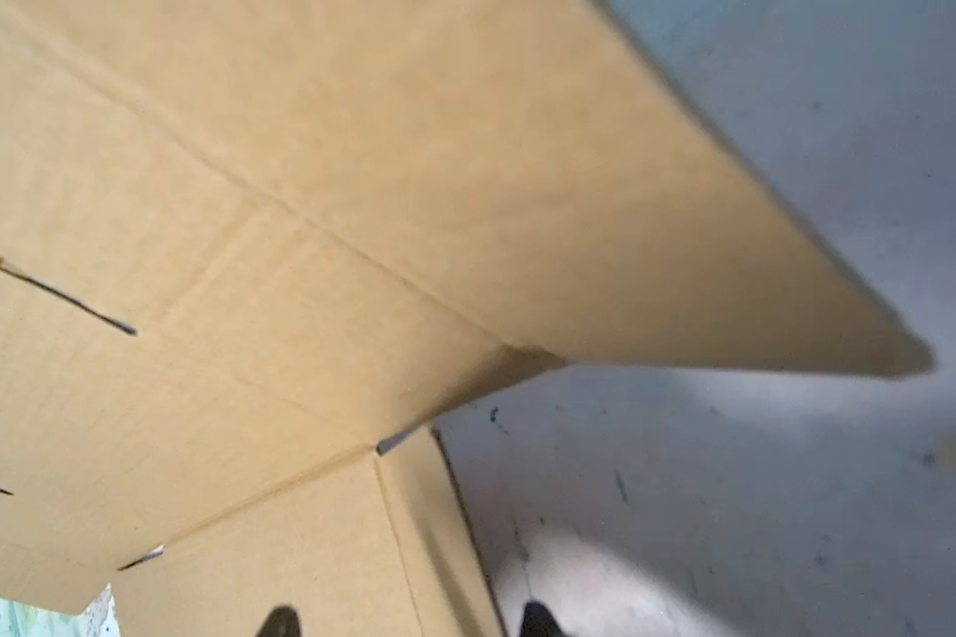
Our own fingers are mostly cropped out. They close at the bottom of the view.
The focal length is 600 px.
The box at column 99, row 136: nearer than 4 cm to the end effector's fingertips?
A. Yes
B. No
B. No
